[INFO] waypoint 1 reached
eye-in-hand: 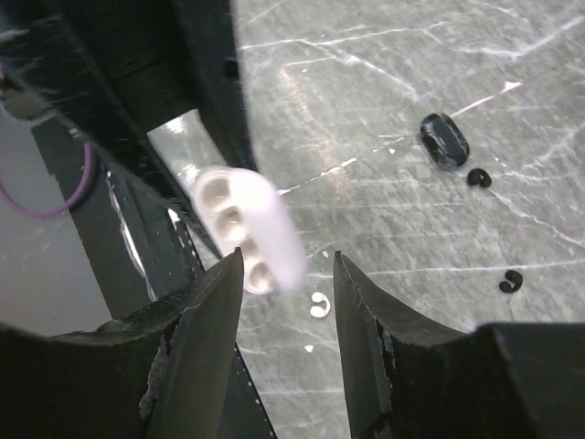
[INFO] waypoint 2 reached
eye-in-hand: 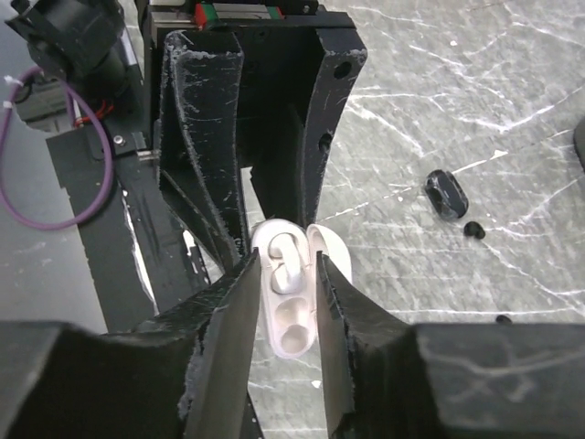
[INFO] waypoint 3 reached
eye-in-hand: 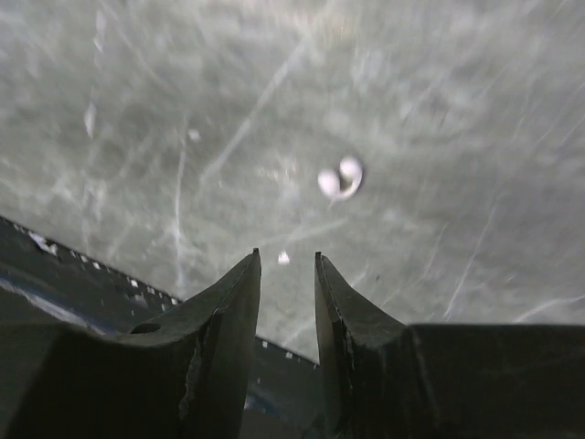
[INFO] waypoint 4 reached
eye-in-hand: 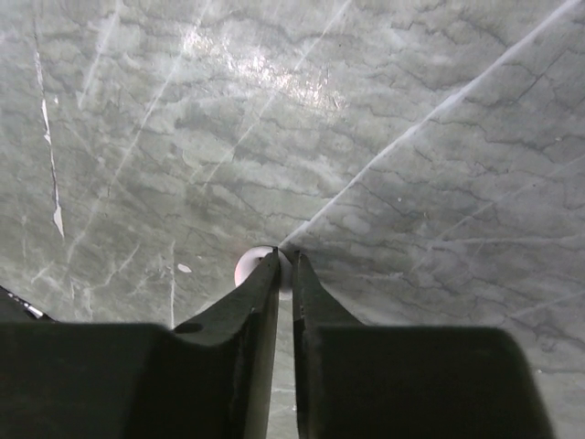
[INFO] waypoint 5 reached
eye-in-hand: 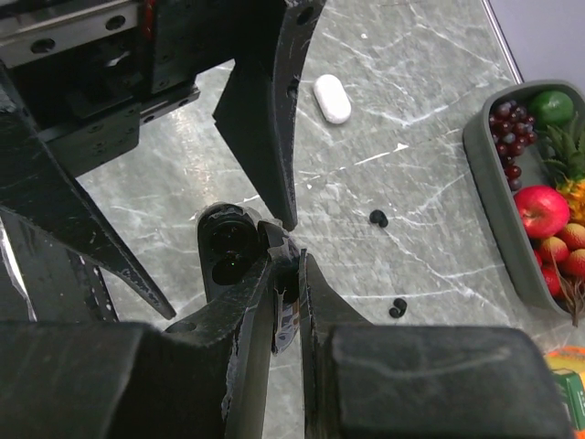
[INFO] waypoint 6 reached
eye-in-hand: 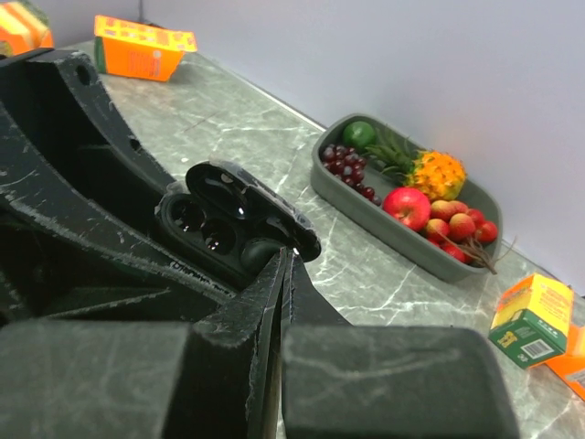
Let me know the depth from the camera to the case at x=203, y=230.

The depth is 14.7 cm.

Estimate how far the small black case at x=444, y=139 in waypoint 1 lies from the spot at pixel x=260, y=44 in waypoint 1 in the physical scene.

The distance is about 24.6 cm.

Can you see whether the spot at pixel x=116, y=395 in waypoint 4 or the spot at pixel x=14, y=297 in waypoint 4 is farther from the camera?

My answer is the spot at pixel x=14, y=297 in waypoint 4.

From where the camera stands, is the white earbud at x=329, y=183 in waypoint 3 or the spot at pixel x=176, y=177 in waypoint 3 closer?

The white earbud at x=329, y=183 in waypoint 3 is in front.

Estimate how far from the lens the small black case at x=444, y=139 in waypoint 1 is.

Maybe 39.4 cm.

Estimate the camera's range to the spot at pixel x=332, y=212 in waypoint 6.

Somewhere near 60.5 cm.

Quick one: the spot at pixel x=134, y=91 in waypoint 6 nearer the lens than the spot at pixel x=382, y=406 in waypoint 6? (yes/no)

no

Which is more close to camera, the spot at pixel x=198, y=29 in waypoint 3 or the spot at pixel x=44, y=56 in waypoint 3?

Going with the spot at pixel x=198, y=29 in waypoint 3.

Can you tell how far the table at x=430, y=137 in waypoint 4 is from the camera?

10.9 cm from the camera.

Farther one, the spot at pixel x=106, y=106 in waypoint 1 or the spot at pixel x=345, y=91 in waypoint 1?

That would be the spot at pixel x=345, y=91 in waypoint 1.

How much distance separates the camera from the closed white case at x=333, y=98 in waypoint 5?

Approximately 47.3 cm.

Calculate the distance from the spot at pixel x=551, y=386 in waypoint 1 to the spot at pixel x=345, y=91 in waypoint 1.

43.2 cm

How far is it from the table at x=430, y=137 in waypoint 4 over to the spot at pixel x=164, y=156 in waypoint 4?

~10.6 cm

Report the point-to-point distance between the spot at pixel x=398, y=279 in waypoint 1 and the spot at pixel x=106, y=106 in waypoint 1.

Roughly 35.1 cm in a straight line.

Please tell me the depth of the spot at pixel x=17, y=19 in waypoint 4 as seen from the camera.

It's about 14.7 cm away.

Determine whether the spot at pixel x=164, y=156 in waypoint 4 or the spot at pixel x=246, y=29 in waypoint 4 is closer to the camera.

The spot at pixel x=246, y=29 in waypoint 4, by the look of it.

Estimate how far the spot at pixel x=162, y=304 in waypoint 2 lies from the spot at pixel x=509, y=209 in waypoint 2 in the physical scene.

Straight line: 45.1 cm.

